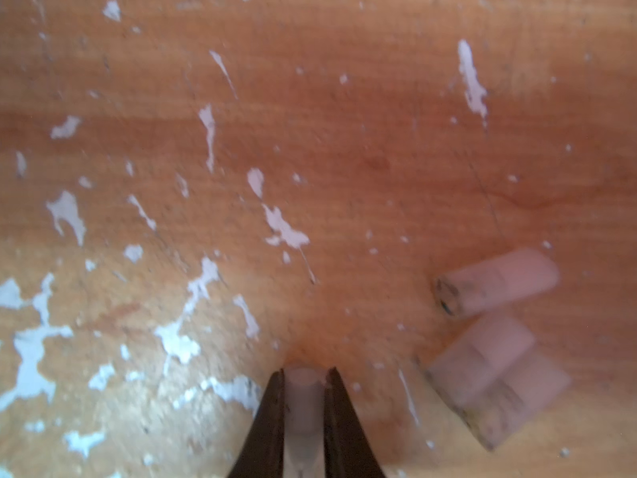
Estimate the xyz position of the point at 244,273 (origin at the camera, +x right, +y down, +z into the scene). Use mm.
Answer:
(-28, 12, 99)

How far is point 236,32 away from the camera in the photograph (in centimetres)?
9.8

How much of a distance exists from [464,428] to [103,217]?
0.15 metres

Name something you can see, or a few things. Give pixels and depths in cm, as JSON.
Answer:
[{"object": "loose pen caps", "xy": [498, 281], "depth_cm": 9.8}, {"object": "gripped cap", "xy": [303, 410], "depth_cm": 9.6}]

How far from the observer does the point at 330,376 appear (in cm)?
9.2

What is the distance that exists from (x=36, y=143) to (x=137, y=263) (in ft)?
0.18

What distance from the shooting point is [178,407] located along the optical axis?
98 mm

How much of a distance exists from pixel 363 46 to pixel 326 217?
6.3cm

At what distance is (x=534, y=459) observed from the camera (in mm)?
109

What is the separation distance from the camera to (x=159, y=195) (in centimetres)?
9.6

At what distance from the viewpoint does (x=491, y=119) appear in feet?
0.35

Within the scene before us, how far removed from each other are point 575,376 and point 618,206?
0.211 ft

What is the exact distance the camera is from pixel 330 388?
0.276 ft

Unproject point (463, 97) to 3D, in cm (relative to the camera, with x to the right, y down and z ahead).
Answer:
(5.6, -5.1, 10.5)

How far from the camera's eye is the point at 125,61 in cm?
9.5
